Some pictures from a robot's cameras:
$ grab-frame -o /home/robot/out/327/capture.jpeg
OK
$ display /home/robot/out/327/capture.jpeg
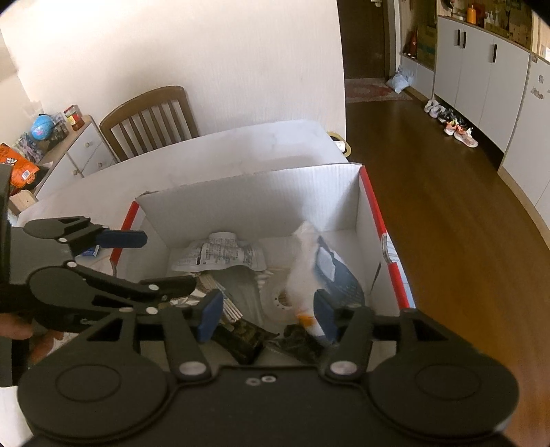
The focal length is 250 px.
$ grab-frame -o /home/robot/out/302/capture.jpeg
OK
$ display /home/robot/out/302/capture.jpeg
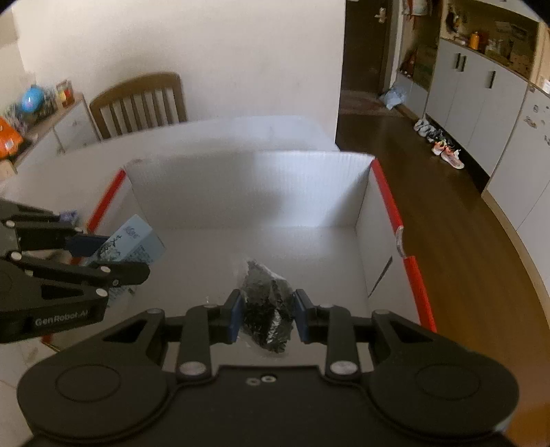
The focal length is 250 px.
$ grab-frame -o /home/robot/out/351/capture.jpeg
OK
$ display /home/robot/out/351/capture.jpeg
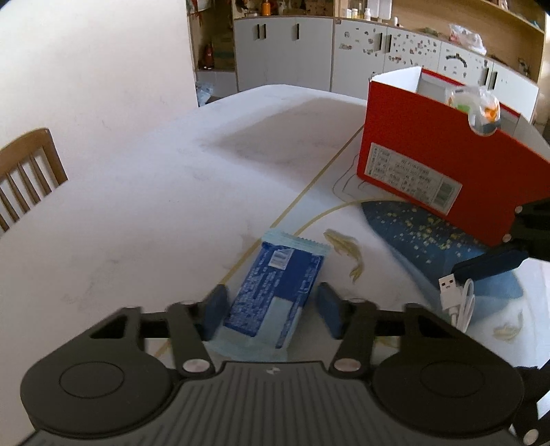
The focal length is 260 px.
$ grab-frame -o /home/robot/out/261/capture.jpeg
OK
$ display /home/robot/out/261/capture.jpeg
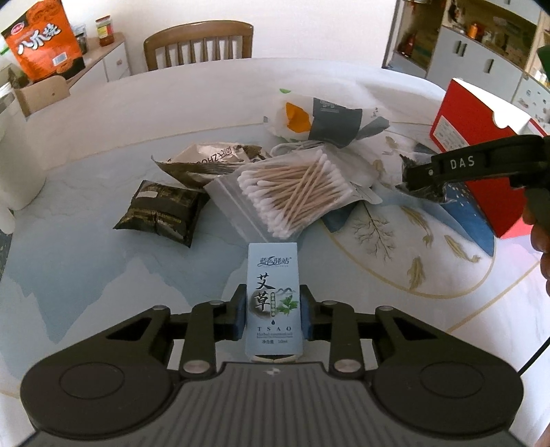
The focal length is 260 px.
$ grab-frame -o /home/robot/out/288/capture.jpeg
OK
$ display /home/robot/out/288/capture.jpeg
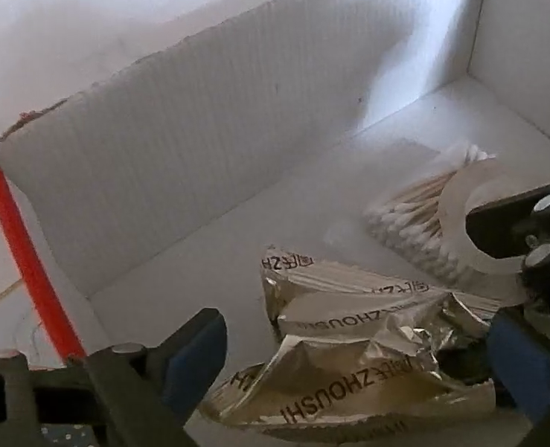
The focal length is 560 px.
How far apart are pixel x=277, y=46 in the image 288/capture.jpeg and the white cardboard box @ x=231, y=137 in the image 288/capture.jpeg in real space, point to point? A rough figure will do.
About 0.04 meters apart.
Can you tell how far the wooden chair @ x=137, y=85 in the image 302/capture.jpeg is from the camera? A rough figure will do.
The camera is 0.79 meters from the wooden chair @ x=137, y=85 in the image 302/capture.jpeg.
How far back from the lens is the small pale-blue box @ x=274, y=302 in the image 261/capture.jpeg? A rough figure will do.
Maybe 0.13 meters.
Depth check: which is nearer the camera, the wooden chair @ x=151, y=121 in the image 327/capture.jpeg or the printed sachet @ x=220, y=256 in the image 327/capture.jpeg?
It's the printed sachet.
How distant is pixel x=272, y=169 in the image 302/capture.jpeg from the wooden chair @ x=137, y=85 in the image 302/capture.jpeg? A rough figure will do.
It comes to 0.93 meters.
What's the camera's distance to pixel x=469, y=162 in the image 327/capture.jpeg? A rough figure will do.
Close to 1.24 meters.
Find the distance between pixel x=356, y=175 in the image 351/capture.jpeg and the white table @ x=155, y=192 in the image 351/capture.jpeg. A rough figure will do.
Close to 0.21 meters.
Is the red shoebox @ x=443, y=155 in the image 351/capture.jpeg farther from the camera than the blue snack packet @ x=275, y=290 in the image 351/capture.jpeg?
yes
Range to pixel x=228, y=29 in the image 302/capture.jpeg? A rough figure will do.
Somewhere near 0.72 meters.
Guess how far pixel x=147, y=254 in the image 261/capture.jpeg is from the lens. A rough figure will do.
About 0.18 meters from the camera.
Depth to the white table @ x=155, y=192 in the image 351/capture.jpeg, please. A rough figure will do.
About 0.24 meters.
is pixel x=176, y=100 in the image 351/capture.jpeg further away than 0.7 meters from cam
yes
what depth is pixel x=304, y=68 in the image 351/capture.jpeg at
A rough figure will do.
It's about 1.76 meters away.
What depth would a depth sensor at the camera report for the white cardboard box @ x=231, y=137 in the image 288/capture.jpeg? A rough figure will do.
It's about 0.25 meters away.
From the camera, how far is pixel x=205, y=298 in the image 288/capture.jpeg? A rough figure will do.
I'd say 0.25 meters.
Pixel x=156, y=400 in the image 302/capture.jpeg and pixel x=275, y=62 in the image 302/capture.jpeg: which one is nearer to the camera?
Pixel x=156, y=400 in the image 302/capture.jpeg is closer.
